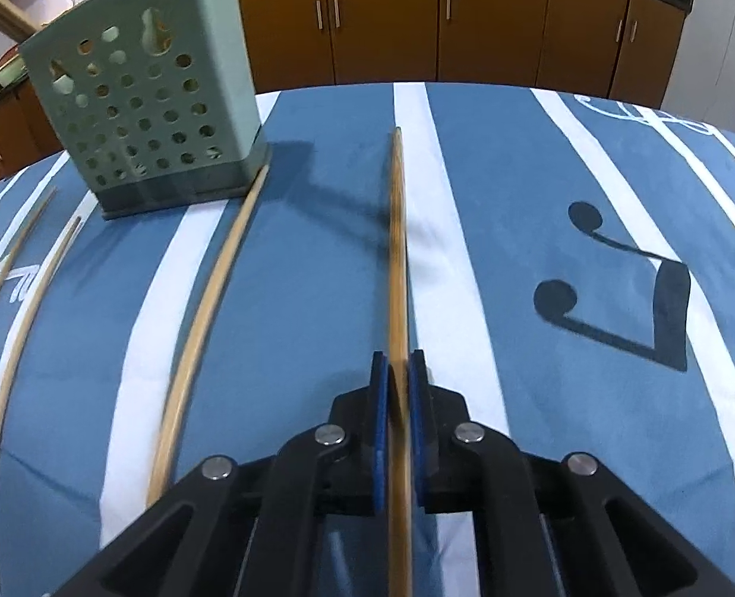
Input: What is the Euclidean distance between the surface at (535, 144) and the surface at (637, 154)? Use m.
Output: roughly 0.097m
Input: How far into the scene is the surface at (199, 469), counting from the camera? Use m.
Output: roughly 0.068m
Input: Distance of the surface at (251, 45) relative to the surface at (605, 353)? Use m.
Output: roughly 1.367m
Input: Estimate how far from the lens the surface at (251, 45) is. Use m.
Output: roughly 1.012m
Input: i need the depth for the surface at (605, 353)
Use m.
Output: roughly 0.126m
